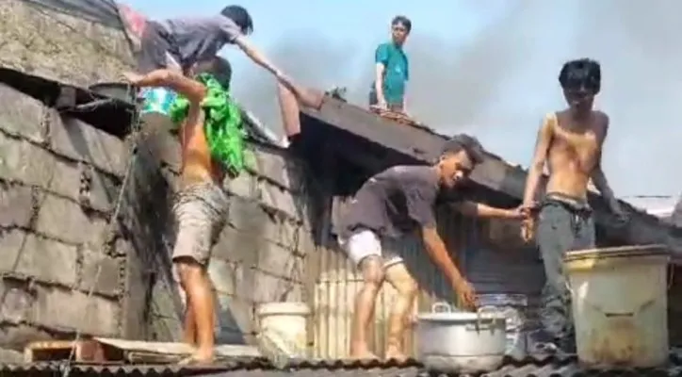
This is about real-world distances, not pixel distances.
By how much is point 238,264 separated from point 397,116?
1719 millimetres

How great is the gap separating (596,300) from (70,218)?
12.0 feet

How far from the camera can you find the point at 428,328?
547 centimetres

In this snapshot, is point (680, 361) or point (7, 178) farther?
point (7, 178)

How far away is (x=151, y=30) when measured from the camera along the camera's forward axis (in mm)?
8312

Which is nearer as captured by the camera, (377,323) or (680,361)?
(680,361)

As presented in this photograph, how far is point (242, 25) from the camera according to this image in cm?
862

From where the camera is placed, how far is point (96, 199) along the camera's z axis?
7801 mm

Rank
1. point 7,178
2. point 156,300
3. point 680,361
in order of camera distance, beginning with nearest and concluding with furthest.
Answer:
point 680,361
point 7,178
point 156,300

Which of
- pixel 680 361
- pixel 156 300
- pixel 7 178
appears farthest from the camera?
pixel 156 300

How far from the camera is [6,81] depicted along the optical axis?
7.18 metres

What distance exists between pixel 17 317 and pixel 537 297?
4276 mm

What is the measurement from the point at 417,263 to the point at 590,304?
4.50 meters

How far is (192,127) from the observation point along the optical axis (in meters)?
7.25

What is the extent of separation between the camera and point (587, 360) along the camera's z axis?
5266 millimetres

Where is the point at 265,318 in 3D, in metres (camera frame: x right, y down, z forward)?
(-0.48, 0.82, 7.54)

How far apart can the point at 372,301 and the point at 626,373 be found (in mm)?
2334

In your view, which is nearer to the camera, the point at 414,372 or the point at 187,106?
the point at 414,372

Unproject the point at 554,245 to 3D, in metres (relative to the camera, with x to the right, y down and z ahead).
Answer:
(1.26, 0.34, 7.01)

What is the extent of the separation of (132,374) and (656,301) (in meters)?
2.52

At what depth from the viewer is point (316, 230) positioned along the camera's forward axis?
406 inches

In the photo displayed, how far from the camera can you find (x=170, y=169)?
8578mm

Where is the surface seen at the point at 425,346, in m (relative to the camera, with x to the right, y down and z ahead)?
(0.39, 0.73, 5.46)
